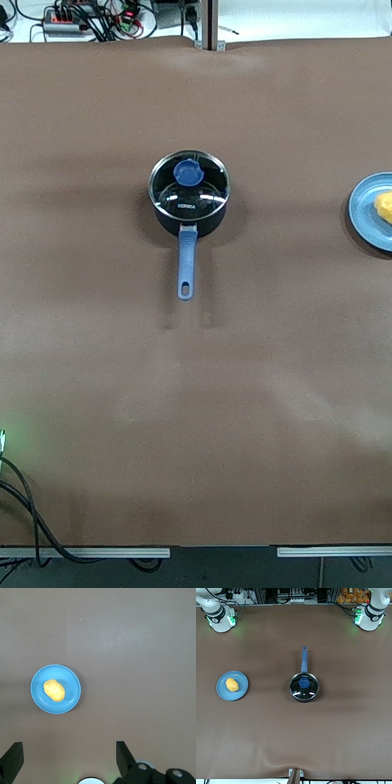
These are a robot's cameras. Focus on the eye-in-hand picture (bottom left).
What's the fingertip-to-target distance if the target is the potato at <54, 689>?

~42.2 centimeters

